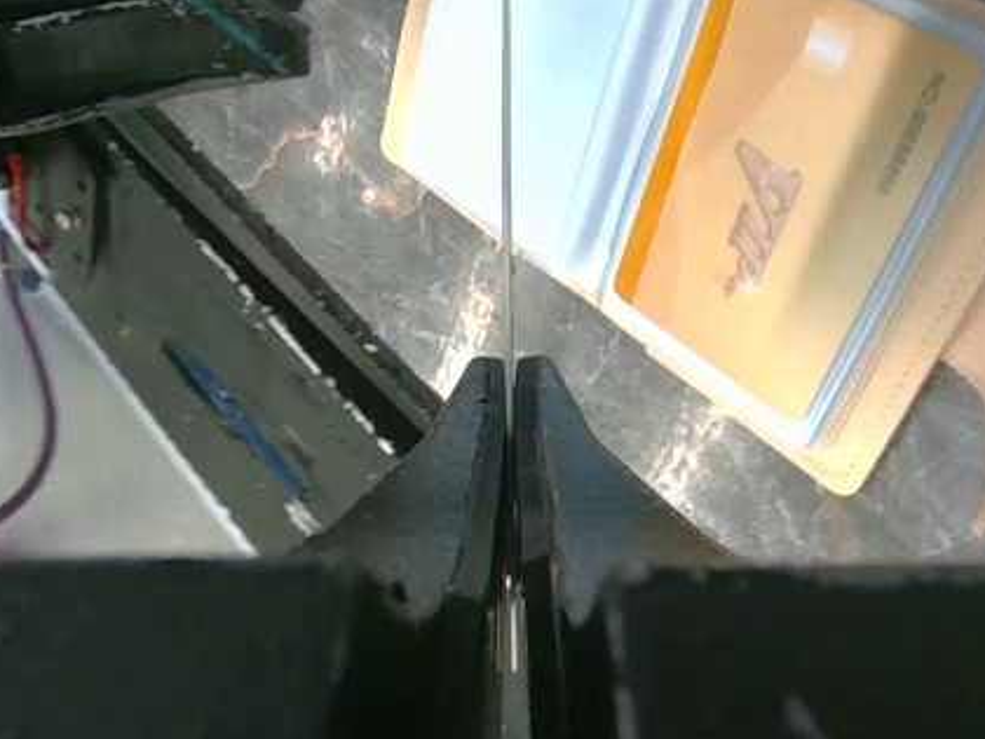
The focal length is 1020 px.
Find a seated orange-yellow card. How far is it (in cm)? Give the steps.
Position in the image: (786, 174)
Endpoints: (667, 130), (894, 243)
Apparent size = sqrt((894 - 667)**2 + (243 - 130)**2) = 254 px
Real size ~ 5.3 cm
Depth = focal length * real size / apparent size = 1020 * 5.3 / 254 = 21.3 cm
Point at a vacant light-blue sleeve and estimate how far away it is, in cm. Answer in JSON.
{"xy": [554, 45], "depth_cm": 23.6}
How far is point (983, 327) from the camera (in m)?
0.187
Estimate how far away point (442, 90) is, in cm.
26.7
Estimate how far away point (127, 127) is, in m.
0.426
